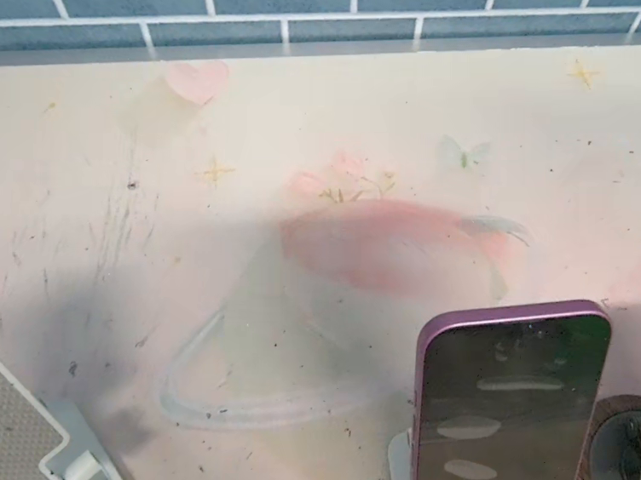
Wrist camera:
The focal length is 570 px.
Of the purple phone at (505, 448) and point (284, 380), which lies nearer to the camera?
purple phone at (505, 448)

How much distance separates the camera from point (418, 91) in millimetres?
476

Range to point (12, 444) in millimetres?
270

